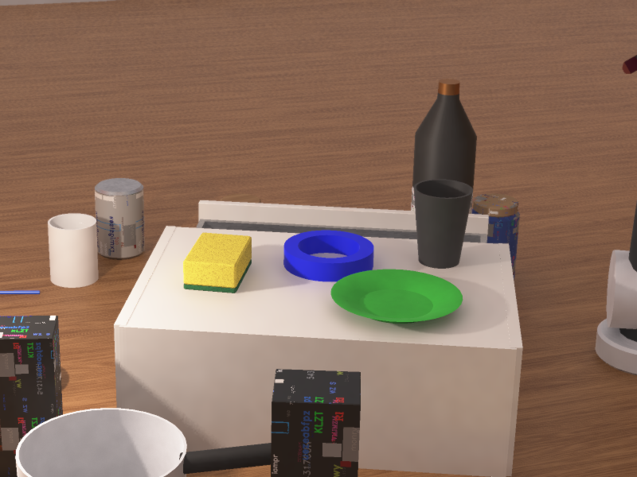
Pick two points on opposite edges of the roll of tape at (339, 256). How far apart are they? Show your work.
Real span ~ 10.7 cm
Endpoints: (283, 256), (373, 256)
Span in the image = 373 - 283 = 90 px
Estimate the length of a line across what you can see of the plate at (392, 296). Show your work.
Real span ~ 14.9 cm
Endpoints: (331, 296), (462, 296)
Span in the image = 462 - 331 = 131 px
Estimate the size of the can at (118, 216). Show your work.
Real span ~ 12.5 cm
Endpoints: (118, 178), (120, 259)
Span in the image = sqrt((120 - 118)**2 + (259 - 178)**2) = 81 px
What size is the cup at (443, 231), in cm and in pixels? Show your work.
Real span ~ 11.2 cm
Endpoints: (443, 180), (443, 268)
Span in the image = 268 - 180 = 88 px
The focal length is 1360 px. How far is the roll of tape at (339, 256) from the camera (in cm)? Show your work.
Depth = focal length * real span / span in the image = 1360 * 10.7 / 90 = 161.7 cm
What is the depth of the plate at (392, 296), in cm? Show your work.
Depth = focal length * real span / span in the image = 1360 * 14.9 / 131 = 154.7 cm
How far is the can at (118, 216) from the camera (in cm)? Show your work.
Depth = focal length * real span / span in the image = 1360 * 12.5 / 81 = 209.9 cm
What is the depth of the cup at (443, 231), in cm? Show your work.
Depth = focal length * real span / span in the image = 1360 * 11.2 / 88 = 173.1 cm
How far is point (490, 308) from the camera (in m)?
1.559
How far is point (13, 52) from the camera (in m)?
3.302
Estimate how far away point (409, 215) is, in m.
1.892
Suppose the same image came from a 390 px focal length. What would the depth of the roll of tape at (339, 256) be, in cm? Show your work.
Depth = focal length * real span / span in the image = 390 * 10.7 / 90 = 46.4 cm
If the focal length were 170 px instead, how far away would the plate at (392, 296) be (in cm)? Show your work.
Depth = focal length * real span / span in the image = 170 * 14.9 / 131 = 19.3 cm
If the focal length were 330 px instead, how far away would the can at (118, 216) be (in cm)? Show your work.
Depth = focal length * real span / span in the image = 330 * 12.5 / 81 = 50.9 cm
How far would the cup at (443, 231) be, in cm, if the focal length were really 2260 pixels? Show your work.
Depth = focal length * real span / span in the image = 2260 * 11.2 / 88 = 287.6 cm
